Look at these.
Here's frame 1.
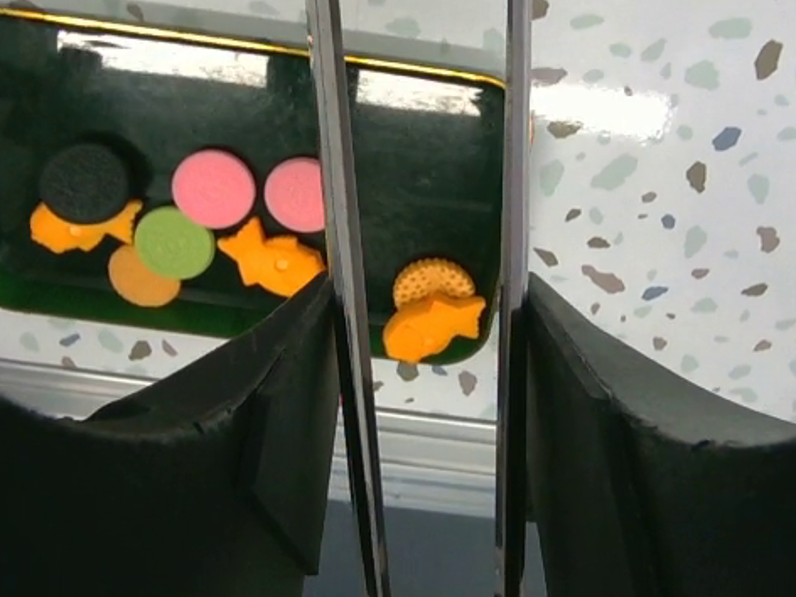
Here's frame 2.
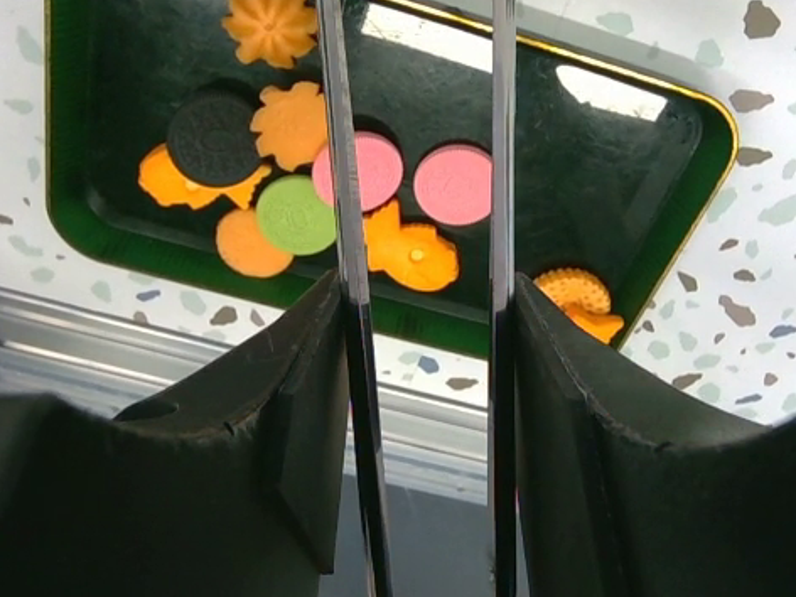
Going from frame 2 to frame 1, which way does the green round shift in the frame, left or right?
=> left
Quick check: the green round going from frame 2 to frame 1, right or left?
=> left
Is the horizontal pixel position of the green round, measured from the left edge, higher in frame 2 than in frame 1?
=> yes
